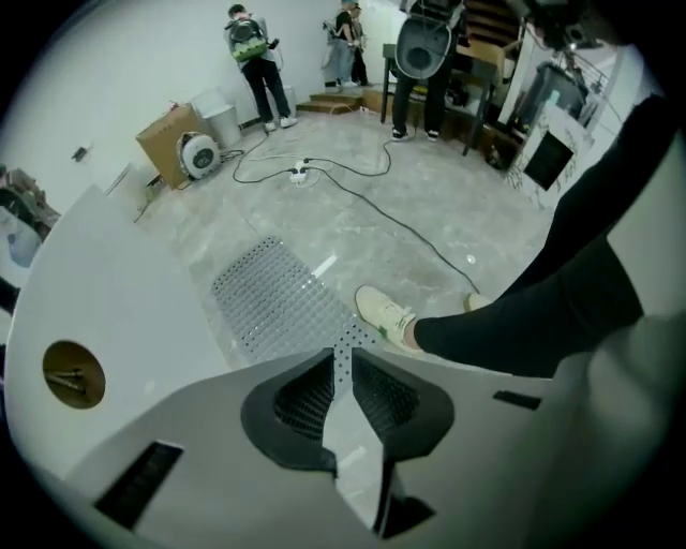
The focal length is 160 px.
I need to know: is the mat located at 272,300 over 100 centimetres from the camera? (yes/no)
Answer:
No
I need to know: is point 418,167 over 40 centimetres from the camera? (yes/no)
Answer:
Yes
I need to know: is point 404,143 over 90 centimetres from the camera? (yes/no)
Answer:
Yes
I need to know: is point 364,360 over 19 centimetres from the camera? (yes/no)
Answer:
No
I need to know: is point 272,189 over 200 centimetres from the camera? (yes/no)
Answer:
No
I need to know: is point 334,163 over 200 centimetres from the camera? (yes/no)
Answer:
No
